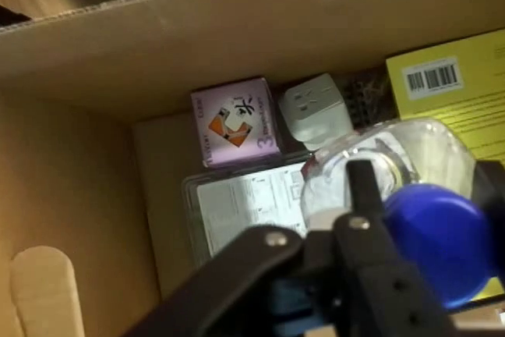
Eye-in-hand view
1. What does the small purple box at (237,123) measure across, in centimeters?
about 6.1 cm
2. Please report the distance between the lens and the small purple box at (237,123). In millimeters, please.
about 457 mm
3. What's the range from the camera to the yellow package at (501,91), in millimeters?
about 472 mm
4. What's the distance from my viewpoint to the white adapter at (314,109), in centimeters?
about 46.4 cm
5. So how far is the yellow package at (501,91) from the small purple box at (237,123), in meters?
about 0.218 m
